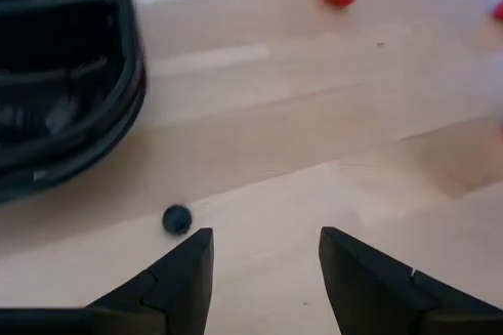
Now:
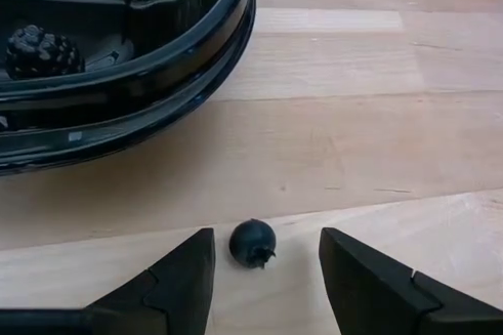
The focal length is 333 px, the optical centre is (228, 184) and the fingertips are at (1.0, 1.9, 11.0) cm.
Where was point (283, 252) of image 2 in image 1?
[200, 222]
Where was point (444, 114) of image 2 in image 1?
[305, 110]
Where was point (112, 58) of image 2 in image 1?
[63, 111]
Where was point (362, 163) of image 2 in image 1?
[249, 154]
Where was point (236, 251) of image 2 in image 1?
[168, 226]
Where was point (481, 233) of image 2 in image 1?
[337, 186]
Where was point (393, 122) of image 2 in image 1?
[270, 122]
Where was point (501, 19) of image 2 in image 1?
[341, 36]
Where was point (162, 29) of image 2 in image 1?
[96, 85]
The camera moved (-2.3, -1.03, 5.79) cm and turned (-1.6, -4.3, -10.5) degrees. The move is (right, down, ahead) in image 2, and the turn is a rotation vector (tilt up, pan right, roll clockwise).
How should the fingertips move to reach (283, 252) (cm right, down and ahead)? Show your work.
Match in image 1: (200, 222)
Lens distortion: small
Corrected for the turn = (200, 222) rotated by (1.6, 4.3, 10.5) degrees = (219, 209)
Shift in x = 219 − 283 = -64 px
Pixels from centre = 219 − 228 = -9 px
Depth = (focal length × move right − pixels from centre × move ahead) / shift = (333 × (-2.3) − (-9) × 5.79) / (-64) = (-765.9 − (-52.11)) / (-64) = -713.79 / (-64) = 11.2 cm
Right of the camera = (x − centre x) × depth / focal length = (283 − 228) × 11.2 / 333 = 1.8 cm
Down from the camera = (y − centre y) × depth / focal length = (252 − 184) × 11.2 / 333 = 2.3 cm
From the fingertips = (right, down, depth) − fingertips = (1.8, 2.3, 11.2) − (1.0, 1.9, 11.0) = (0.8, 0.4, 0.2) cm
Would closing now pinch that exact spot? yes
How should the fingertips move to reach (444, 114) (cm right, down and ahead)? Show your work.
Match in image 1: (305, 110)
Lens distortion: small
Corrected for the turn = (305, 110) rotated by (1.6, 4.3, 10.5) degrees = (346, 117)
Shift in x = 346 − 444 = -98 px
Pixels from centre = 346 − 228 = 118 px
Depth = (focal length × move right − pixels from centre × move ahead) / shift = (333 × (-2.3) − 118 × 5.79) / (-98) = (-765.9 − 683.22) / (-98) = -1449.12 / (-98) = 14.8 cm
Right of the camera = (x − centre x) × depth / focal length = (444 − 228) × 14.8 / 333 = 9.6 cm
Down from the camera = (y − centre y) × depth / focal length = (114 − 184) × 14.8 / 333 = -3.1 cm
From the fingertips = (right, down, depth) − fingertips = (9.6, -3.1, 14.8) − (1.0, 1.9, 11.0) = (8.6, -5.0, 3.8) cm
Would closing now pinch that exact spot? no
